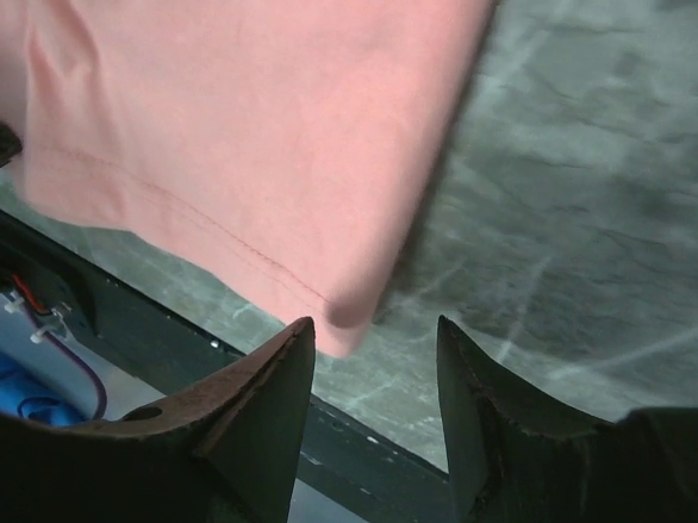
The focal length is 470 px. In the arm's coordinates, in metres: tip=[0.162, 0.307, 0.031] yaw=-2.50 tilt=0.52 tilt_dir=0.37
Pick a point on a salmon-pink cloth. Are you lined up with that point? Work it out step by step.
Salmon-pink cloth: pixel (255, 129)
Spot straight below the gripper: (401, 292)
Offset right in the picture: about -0.043 m
Offset up in the picture: about 0.055 m
Picture right, in the arm's axes = (cos(yaw), sin(yaw)) = (cos(-2.50), sin(-2.50)) = (-0.801, -0.598)
Picture up, in the arm's axes = (-sin(yaw), cos(yaw)) = (0.598, -0.801)
Move = offset right * picture right + offset up * picture up = -0.043 * (-0.801, -0.598) + 0.055 * (0.598, -0.801) = (0.067, -0.018) m
Target = tip + move = (0.162, 0.307) + (0.067, -0.018) = (0.229, 0.289) m
Distance to move = sqrt(0.067^2 + (-0.018)^2) = 0.069 m
Lined up (within 0.02 m)? 0.069 >= 0.02, so no
